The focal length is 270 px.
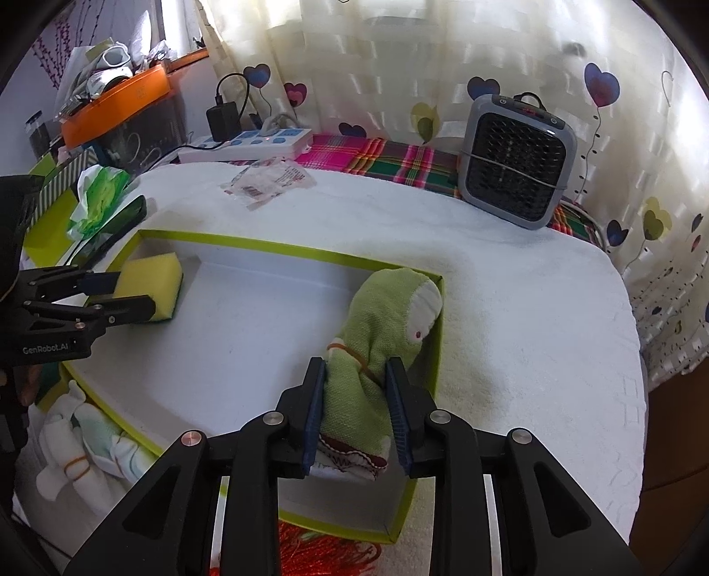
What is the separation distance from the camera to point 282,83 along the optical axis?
1.124ft

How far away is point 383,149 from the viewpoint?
1.208ft

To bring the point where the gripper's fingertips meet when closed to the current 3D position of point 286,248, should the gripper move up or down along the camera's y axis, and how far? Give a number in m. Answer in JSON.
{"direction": "up", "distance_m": 0.070}

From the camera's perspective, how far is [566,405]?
0.14m

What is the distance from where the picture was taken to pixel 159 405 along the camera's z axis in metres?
0.14

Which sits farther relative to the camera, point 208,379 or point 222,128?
point 222,128

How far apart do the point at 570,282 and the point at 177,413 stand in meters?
0.34

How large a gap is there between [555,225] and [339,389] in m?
0.33

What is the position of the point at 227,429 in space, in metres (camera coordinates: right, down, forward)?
(-0.074, 0.078, 0.137)

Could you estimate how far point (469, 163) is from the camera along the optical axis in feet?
0.79

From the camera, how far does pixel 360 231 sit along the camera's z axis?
238 millimetres

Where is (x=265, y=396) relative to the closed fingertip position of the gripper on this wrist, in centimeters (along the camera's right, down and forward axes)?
(-5.3, 2.3, 2.0)

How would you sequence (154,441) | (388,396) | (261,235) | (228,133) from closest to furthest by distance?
(388,396), (154,441), (261,235), (228,133)

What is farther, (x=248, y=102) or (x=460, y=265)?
(x=248, y=102)

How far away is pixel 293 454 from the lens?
0.215ft

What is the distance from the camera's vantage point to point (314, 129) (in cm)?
40.6

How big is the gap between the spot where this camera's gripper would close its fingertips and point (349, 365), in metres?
0.02

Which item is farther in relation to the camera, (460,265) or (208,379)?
(460,265)

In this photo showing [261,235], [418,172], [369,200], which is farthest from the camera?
[418,172]

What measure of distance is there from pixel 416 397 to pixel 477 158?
25.1 centimetres

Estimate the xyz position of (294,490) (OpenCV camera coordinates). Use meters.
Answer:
(-0.031, 0.104, 0.118)

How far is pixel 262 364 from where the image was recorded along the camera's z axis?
0.531ft

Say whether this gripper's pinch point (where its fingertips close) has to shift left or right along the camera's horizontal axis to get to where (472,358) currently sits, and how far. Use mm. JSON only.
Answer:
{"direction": "right", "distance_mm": 78}

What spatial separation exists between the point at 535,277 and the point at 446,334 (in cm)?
11.2

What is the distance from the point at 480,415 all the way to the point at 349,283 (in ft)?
0.40

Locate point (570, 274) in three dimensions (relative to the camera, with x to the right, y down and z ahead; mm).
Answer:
(216, -23, 206)
